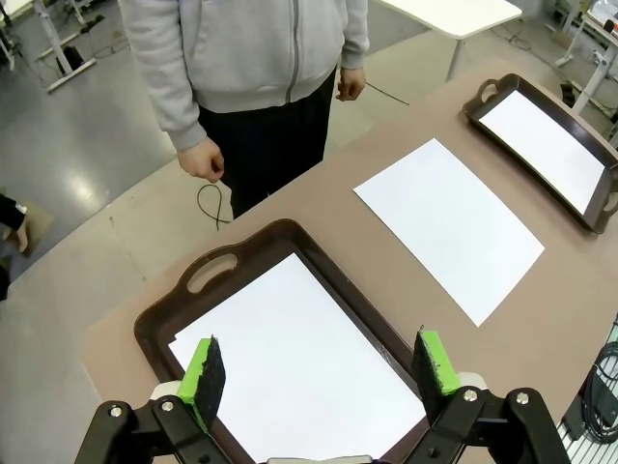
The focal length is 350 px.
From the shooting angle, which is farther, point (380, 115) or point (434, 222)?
point (380, 115)

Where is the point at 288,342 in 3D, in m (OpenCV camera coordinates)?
(-0.025, 0.145, 0.455)

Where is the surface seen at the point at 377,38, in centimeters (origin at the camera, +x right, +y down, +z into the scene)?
(52.2, -146.8, 228.0)

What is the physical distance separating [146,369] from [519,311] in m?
0.57

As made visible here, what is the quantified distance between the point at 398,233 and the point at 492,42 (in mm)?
2821

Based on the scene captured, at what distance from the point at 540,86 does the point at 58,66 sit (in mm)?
3629

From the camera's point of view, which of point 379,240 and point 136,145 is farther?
point 136,145

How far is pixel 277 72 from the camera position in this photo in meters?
0.58

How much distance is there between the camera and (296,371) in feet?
1.43

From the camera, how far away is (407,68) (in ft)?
6.95

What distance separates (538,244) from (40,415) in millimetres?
1953

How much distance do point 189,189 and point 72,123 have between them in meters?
1.27

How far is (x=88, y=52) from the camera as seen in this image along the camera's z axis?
2455mm

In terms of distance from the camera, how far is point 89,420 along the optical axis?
1.14 metres

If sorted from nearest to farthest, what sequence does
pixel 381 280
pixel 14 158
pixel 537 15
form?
pixel 381 280 → pixel 14 158 → pixel 537 15

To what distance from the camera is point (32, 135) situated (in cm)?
198.1

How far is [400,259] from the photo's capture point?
20.21 inches

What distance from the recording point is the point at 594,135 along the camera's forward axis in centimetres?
61.7

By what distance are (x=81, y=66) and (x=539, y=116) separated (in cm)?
319.7

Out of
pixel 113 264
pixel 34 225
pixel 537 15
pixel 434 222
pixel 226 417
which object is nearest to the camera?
pixel 226 417

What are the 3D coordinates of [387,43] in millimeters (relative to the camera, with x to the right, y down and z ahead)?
(594, -1416, 2256)

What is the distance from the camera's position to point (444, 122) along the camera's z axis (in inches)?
25.47
